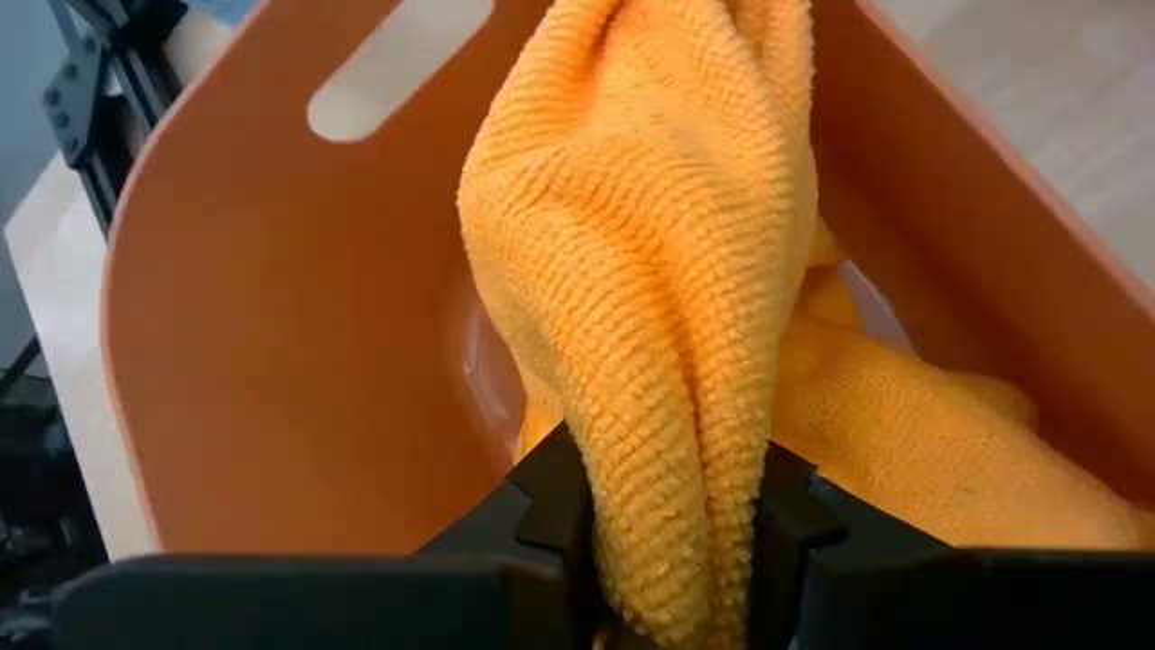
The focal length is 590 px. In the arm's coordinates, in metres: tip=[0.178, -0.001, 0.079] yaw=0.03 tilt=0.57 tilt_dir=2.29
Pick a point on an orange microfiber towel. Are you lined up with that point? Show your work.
Orange microfiber towel: pixel (652, 309)
Where the gripper would land: (726, 405)
Gap right in the image ≈ 0.013 m (as if seen from straight overhead; perspective puts the point's pixel left of the landing spot)
Gap up in the image ≈ 0.019 m
Image right, in the arm's axes = (cos(yaw), sin(yaw)) = (cos(0.03), sin(0.03)) = (1.000, 0.030)
Image up, in the arm's axes = (-sin(yaw), cos(yaw)) = (-0.030, 1.000)
Move = gap right * image right + gap up * image up = 0.013 * (1.000, 0.030) + 0.019 * (-0.030, 1.000) = (0.012, 0.019) m
Goal = tip + move = (0.178, -0.001) + (0.012, 0.019) = (0.190, 0.018) m
Distance to move = sqrt(0.012^2 + 0.019^2) = 0.022 m
Lined up (within 0.02 m)? 0.022 >= 0.02, so no
